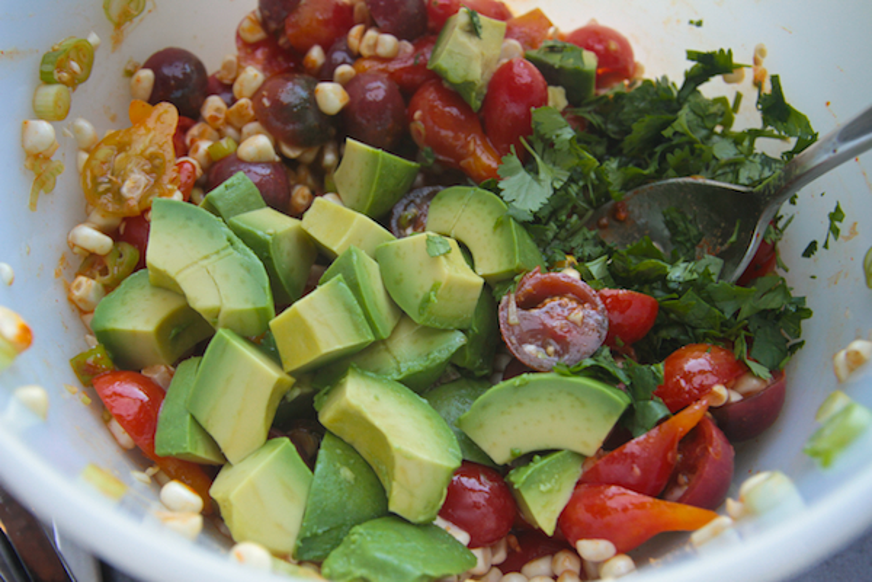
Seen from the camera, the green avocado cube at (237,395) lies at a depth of 17 centimeters.
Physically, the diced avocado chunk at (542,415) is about 4 centimeters in length.
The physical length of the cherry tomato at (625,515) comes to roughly 3 centimeters.
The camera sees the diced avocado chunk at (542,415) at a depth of 18 centimeters.
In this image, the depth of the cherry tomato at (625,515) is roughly 17 centimeters.
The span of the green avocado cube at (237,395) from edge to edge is 2 centimeters.
